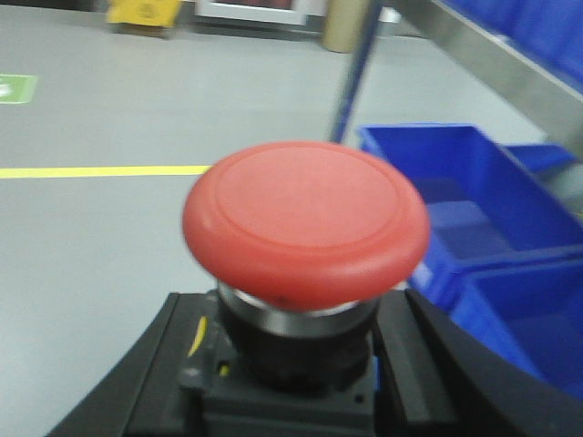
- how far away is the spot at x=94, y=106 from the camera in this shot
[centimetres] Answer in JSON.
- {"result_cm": 208}
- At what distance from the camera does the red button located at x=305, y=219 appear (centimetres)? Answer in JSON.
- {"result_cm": 8}
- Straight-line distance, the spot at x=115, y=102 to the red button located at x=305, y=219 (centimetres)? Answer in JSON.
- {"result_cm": 226}
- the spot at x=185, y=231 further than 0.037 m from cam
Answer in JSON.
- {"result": true}
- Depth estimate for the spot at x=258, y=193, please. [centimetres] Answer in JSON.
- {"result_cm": 9}
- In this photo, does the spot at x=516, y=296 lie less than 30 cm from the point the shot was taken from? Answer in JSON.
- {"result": false}
